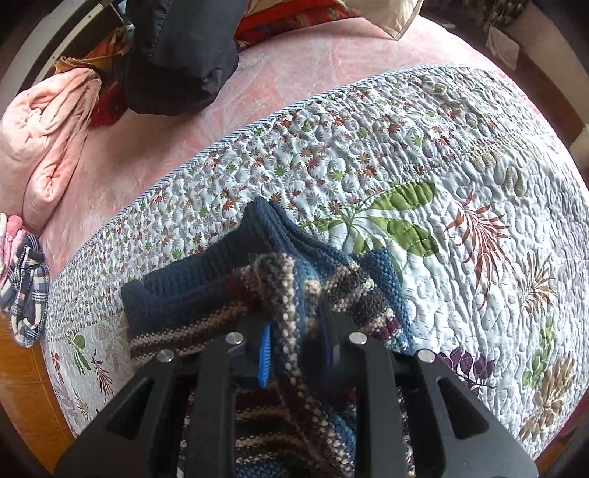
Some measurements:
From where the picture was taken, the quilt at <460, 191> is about 18.3 centimetres away.
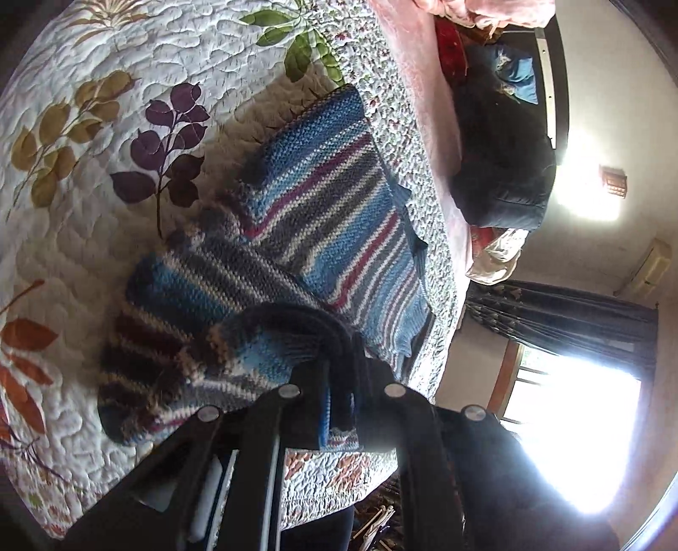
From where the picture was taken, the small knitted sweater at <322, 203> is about 21.9 centimetres away.
